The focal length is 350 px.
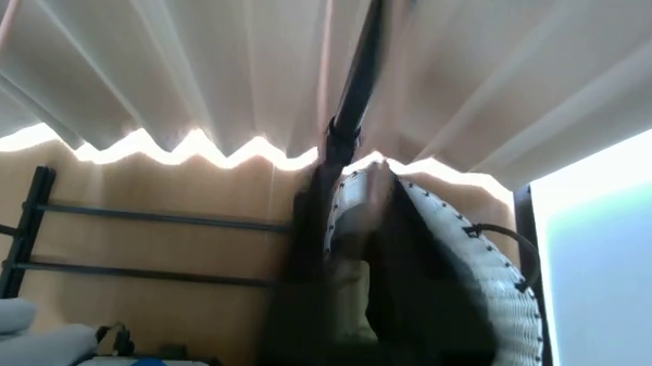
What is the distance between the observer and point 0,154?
92.9 cm

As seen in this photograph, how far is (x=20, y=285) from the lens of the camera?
872 millimetres

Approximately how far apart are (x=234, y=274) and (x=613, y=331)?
908 millimetres

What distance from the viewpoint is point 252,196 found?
1005 millimetres

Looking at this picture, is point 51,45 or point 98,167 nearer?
point 51,45

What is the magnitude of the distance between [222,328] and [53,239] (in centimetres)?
48.9

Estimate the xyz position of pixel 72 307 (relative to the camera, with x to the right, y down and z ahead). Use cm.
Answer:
(-63.5, 31.3, 87.4)

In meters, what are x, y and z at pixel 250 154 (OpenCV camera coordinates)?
(-0.219, -0.082, 1.035)

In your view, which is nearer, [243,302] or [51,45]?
[51,45]

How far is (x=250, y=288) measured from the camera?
3.120 feet

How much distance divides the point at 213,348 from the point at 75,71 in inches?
28.49

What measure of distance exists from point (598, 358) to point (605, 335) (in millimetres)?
60

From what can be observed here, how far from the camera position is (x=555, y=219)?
961 millimetres

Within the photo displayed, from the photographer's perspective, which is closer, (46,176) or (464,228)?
(464,228)

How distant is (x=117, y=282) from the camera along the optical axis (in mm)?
902

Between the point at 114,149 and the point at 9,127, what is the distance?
0.844 ft

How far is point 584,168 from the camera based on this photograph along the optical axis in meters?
0.879

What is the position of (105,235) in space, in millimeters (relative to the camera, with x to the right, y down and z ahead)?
(-575, 137, 919)

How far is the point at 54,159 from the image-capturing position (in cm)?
93.5

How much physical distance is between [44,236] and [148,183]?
0.283 meters

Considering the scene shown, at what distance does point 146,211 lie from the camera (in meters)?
0.945
